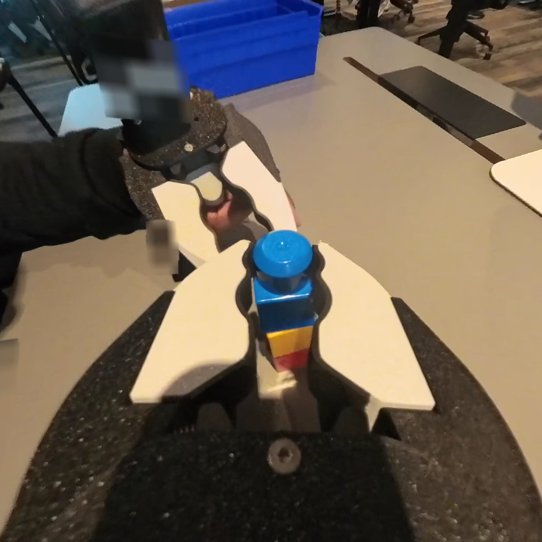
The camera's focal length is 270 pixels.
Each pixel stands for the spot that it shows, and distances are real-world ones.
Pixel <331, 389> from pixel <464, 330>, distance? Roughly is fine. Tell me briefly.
21 cm
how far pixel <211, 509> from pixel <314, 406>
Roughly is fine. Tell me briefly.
18 cm
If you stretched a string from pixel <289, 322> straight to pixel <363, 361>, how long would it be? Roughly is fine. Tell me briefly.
Somewhere around 8 cm.
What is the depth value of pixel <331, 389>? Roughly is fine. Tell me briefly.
Somewhere near 7 cm.
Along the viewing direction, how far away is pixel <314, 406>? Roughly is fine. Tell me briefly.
Somewhere near 21 cm.
